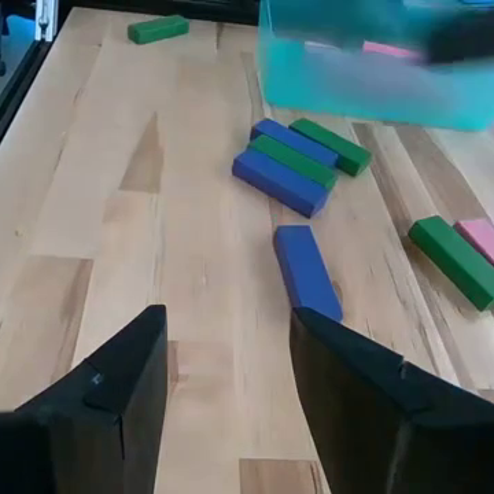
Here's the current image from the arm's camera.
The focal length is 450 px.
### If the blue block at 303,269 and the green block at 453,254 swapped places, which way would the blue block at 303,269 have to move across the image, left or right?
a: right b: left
a: right

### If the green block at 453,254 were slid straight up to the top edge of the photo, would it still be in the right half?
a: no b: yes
b: yes

